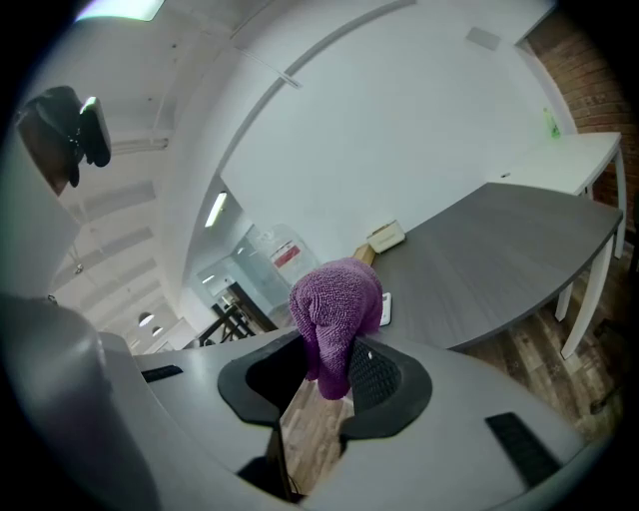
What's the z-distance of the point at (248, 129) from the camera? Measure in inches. 36 in
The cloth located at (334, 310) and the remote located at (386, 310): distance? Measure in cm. 45 cm
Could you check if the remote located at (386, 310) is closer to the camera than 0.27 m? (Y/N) N
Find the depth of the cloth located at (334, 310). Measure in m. 0.08 m
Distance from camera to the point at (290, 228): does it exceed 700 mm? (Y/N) Y
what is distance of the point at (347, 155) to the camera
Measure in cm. 82 cm
